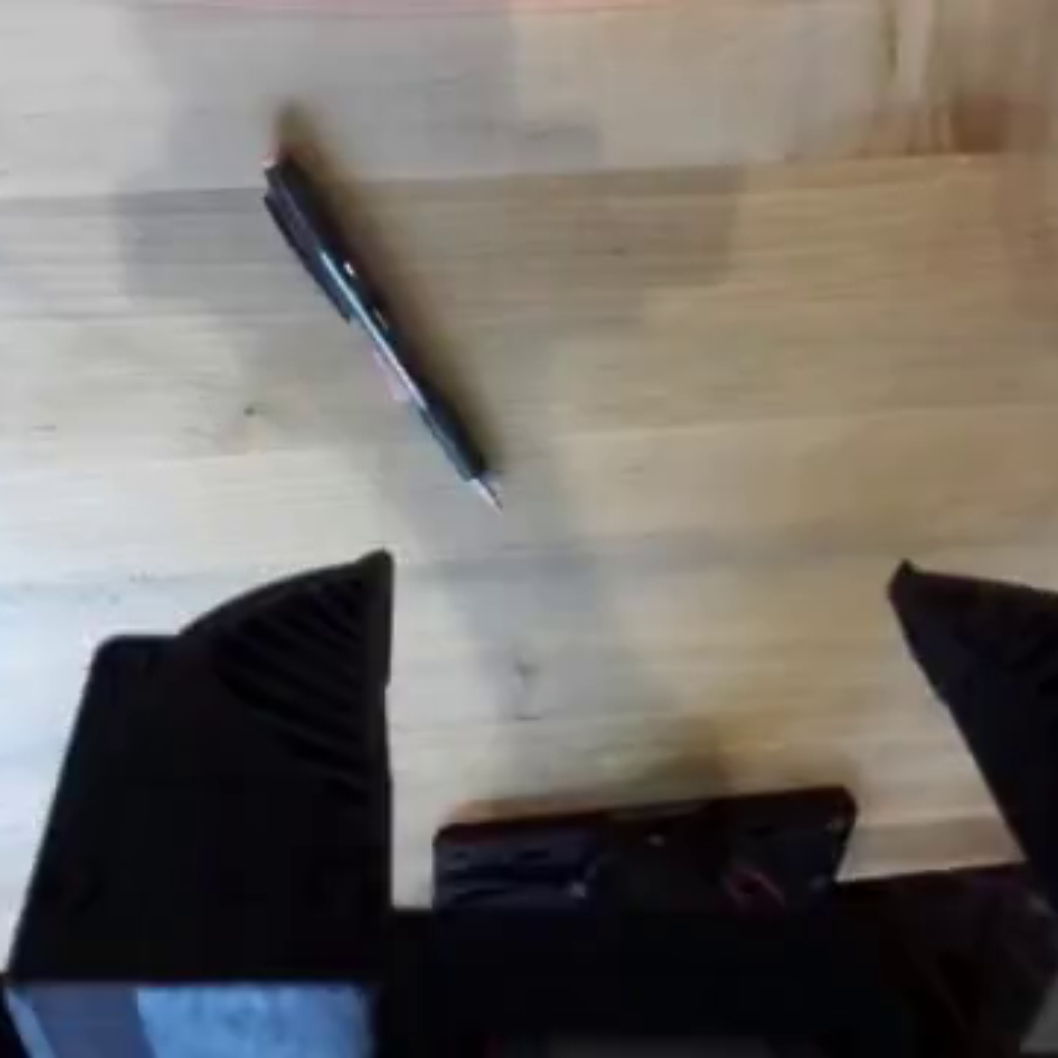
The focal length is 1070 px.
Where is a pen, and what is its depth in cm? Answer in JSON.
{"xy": [295, 201], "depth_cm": 32.7}
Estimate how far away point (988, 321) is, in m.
0.386
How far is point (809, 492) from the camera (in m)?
0.415
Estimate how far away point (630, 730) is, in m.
0.470
